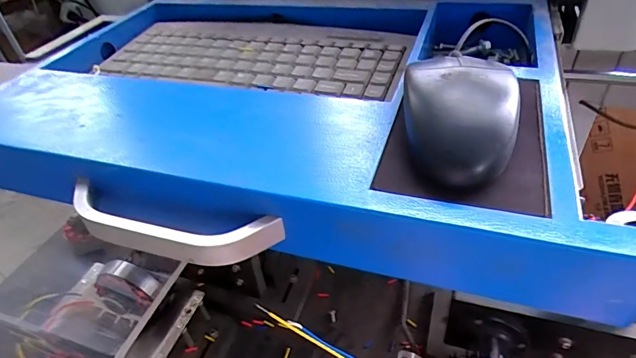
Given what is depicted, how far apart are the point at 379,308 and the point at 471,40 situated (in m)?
0.354

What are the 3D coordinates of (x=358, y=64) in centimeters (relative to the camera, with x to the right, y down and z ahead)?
(3.4, -9.6, 34.7)

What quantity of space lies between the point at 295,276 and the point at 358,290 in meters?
0.091

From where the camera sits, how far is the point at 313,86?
0.329m

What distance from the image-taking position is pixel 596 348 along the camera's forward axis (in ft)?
1.304

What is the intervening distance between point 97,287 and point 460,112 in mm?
503

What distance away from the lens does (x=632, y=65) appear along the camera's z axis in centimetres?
44.9

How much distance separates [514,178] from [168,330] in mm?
451

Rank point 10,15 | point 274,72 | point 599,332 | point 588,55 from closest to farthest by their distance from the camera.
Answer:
point 274,72, point 599,332, point 588,55, point 10,15

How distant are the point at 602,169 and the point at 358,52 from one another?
112.5 cm

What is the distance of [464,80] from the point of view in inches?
8.39

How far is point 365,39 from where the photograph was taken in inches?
14.88

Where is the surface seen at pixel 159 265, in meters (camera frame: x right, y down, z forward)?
(-0.207, 0.112, 0.537)

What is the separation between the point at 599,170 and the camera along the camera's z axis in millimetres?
1180

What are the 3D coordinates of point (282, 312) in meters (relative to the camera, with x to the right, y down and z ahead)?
(-0.049, 0.181, 0.558)

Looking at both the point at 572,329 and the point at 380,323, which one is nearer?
the point at 572,329

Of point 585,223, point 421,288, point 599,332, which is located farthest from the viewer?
point 421,288

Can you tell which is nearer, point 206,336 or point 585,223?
point 585,223

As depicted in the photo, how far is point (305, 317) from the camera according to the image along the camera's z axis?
556 mm

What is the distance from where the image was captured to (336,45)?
0.375 meters

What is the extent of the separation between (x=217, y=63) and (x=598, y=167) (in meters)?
1.202

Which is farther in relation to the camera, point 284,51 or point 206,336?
point 206,336

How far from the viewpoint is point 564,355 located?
1.376 ft
